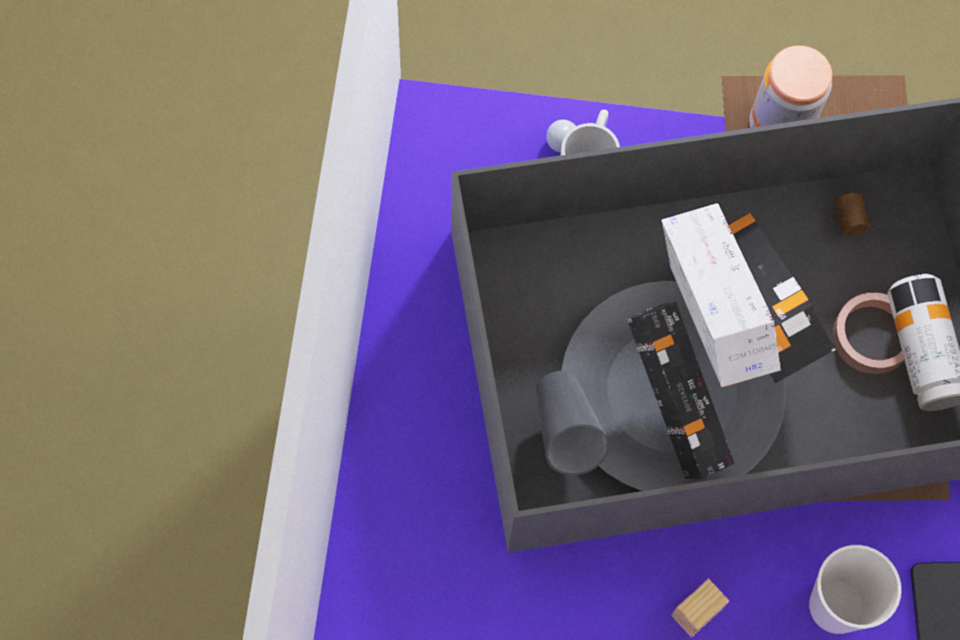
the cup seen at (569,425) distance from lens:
6 feet
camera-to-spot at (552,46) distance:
10 feet
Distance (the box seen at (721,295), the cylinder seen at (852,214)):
1 foot
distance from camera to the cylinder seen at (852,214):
7 feet
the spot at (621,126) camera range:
7 feet
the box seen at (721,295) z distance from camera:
6 feet
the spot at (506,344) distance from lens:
7 feet
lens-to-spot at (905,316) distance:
7 feet
